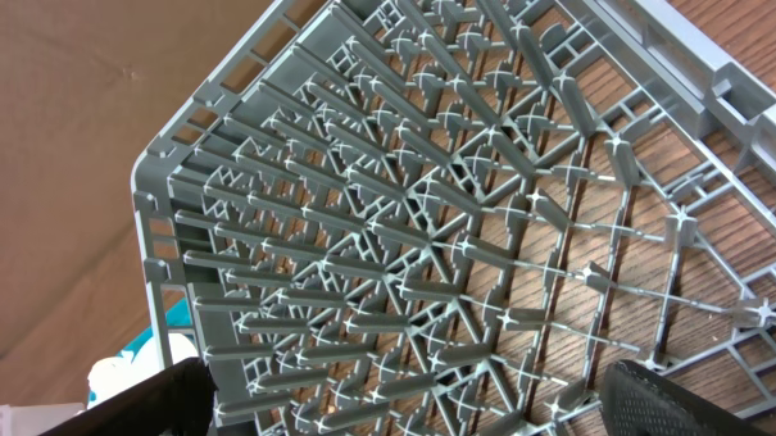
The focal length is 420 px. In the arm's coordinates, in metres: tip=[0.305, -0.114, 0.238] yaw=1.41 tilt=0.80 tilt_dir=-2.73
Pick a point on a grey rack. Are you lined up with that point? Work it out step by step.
Grey rack: at (289, 248)
Where the gripper would land if lowered straight down: (572, 342)
Error right in the image ≈ -0.227 m
Error up in the image ≈ 0.079 m
Image right, in the arm's axes = (cos(yaw), sin(yaw)) = (cos(1.41), sin(1.41)) = (0.160, 0.987)
Image up, in the arm's axes = (-sin(yaw), cos(yaw)) = (-0.987, 0.160)
Move = error right × image right + error up × image up = -0.227 × (0.160, 0.987) + 0.079 × (-0.987, 0.160) = (-0.114, -0.211) m
Goal = tip + move = (0.305, -0.114) + (-0.114, -0.211) = (0.191, -0.325) m
Length of the move = √((-0.114)² + (-0.211)²) = 0.240 m
Lined up (within 0.02 m)? 0.240 ≥ 0.02, so no
